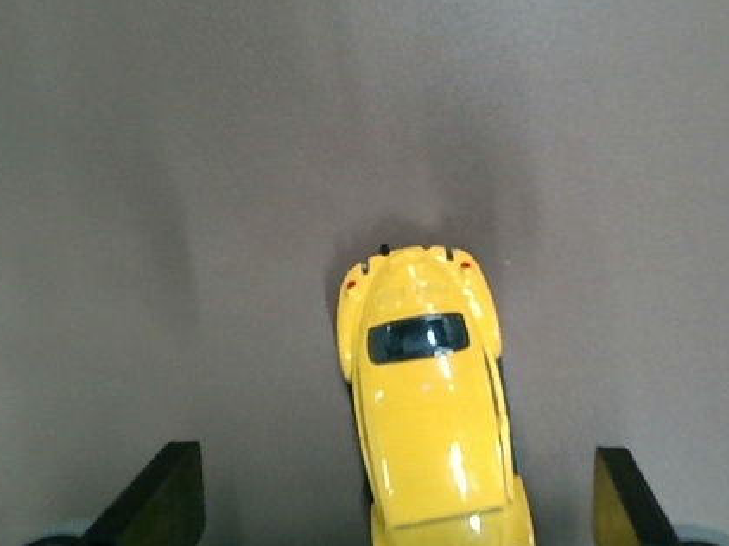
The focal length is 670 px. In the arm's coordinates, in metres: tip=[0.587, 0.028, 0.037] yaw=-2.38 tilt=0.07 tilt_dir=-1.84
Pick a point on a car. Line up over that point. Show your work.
Car: pixel (418, 336)
Where the gripper would land: (403, 449)
Gap right in the image: about 0.004 m
Gap up in the image: about 0.029 m
Image right, in the arm's axes = (cos(yaw), sin(yaw)) = (cos(-2.38), sin(-2.38)) = (-0.724, -0.690)
Image up, in the arm's axes = (-sin(yaw), cos(yaw)) = (0.690, -0.724)
Move = gap right * image right + gap up * image up = 0.004 * (-0.724, -0.690) + 0.029 * (0.690, -0.724) = (0.017, -0.024) m
Goal = tip + move = (0.587, 0.028) + (0.017, -0.024) = (0.604, 0.004) m
Length of the move = sqrt(0.017^2 + (-0.024)^2) = 0.029 m
Already lined up (within 0.02 m)? 0.029 >= 0.02, so no
